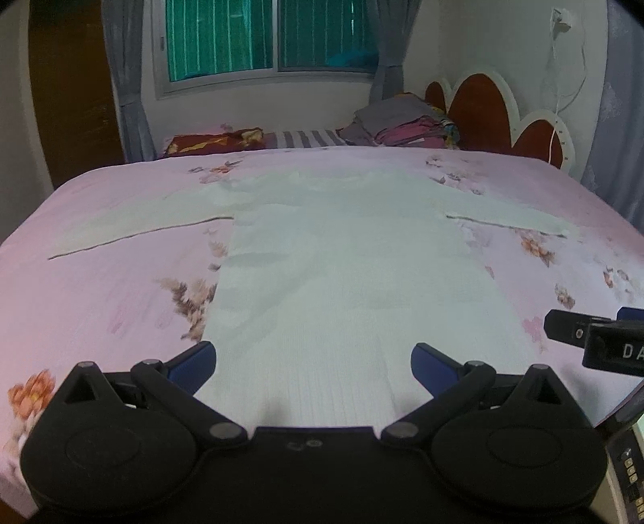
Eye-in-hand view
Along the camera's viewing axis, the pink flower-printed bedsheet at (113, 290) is 33.4 centimeters out.
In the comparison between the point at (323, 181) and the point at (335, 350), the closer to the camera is the point at (335, 350).
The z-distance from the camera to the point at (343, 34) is 164.5 centimeters.
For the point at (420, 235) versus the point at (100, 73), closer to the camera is the point at (420, 235).
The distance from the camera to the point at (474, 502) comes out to 3.6 centimeters.
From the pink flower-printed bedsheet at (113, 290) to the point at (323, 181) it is 44.1 centimeters.
